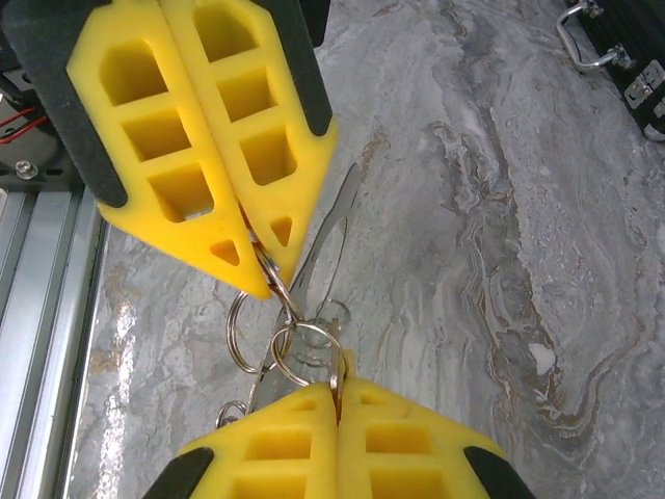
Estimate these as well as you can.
State how much farther from the camera the spot at 497,46 is than the spot at 452,411. Round it.
Answer:
21 cm
Using depth, how far is the thin metal blade located at 338,213 from the spot at 649,424? Round it.
Answer:
25 cm
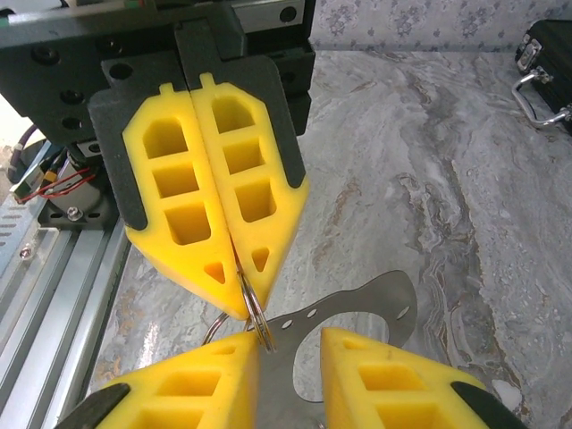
Using depth, how far is the spot at 479,347 from the spot at 272,286? Round it.
Answer:
24 cm
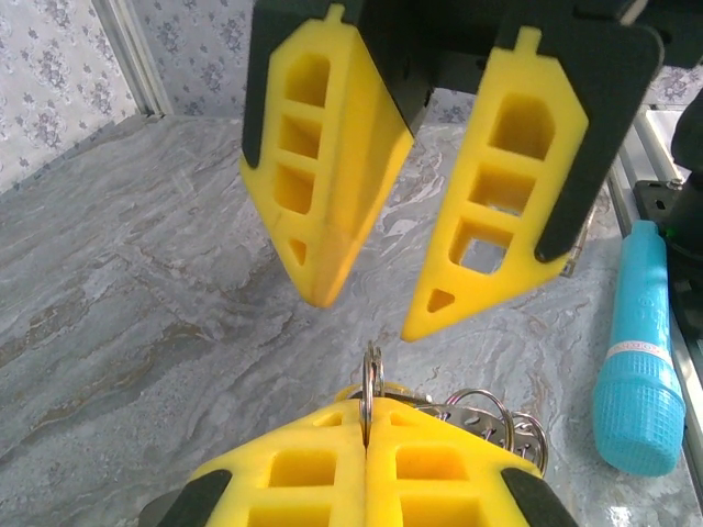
Using depth, how far is the turquoise cylinder located at 636,363 from the spot at 607,435? Round it.
Answer:
5 cm
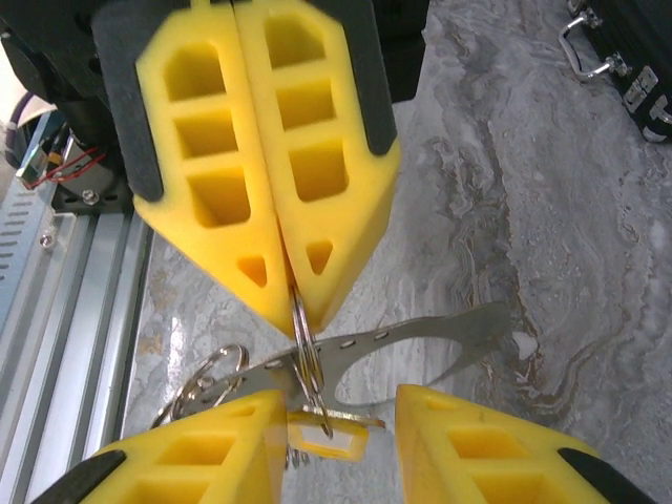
Using depth, how far is the spot at 223,176 from the spot at 116,243? Round it.
Answer:
32 cm
